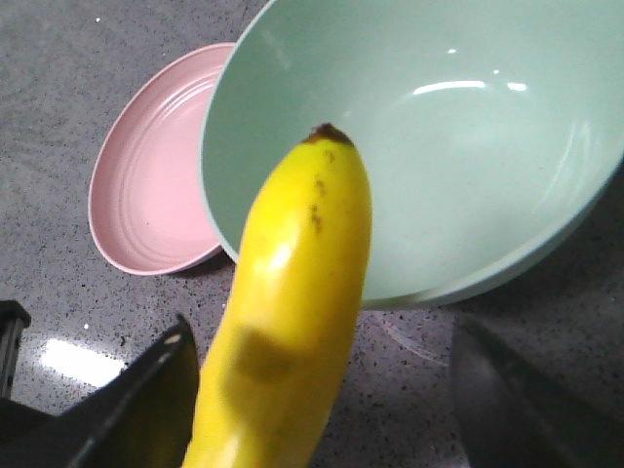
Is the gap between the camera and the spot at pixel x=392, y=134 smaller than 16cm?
No.

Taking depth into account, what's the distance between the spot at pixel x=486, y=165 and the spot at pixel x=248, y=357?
187mm.

